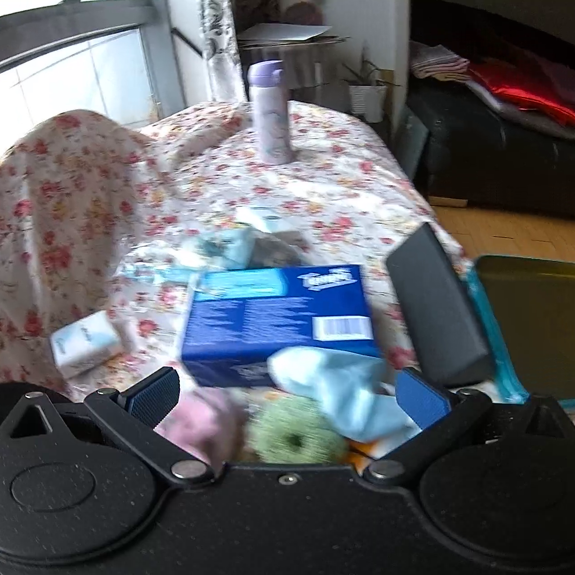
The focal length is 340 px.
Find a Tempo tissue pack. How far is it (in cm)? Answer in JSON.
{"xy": [245, 316], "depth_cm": 25.7}
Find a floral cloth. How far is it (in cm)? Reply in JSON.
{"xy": [30, 253], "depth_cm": 27.4}
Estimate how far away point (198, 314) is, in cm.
26.4
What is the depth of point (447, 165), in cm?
92.7
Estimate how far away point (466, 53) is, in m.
1.483
